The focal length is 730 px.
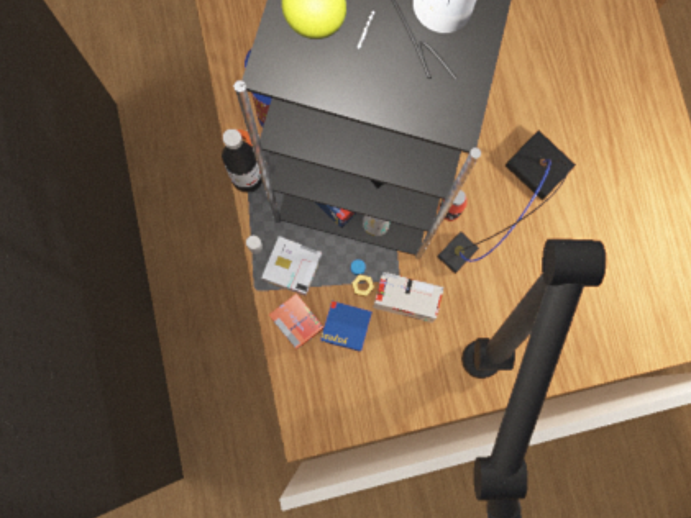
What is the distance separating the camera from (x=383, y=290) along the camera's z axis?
142.4 centimetres

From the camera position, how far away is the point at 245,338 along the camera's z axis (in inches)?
87.17

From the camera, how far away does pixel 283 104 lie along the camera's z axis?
3.693 feet

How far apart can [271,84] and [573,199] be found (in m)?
0.866

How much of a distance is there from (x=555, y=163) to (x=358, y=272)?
487 millimetres

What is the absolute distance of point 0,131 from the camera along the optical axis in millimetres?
1335

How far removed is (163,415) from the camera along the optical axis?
2051mm

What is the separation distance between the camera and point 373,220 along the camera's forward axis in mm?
1394

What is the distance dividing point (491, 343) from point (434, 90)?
520mm

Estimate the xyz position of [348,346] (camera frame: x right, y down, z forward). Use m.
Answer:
(0.009, 0.173, 1.444)

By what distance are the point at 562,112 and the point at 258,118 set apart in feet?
2.159

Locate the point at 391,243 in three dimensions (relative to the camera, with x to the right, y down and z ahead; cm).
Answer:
(9.7, -3.2, 150.8)

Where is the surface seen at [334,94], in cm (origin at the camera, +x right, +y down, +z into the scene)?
(-1.1, -20.1, 91.0)

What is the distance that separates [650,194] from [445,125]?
853 millimetres

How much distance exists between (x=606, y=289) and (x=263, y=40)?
3.081 ft

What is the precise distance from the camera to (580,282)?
877 mm

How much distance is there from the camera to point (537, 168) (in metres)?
1.524

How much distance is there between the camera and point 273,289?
149.4 cm
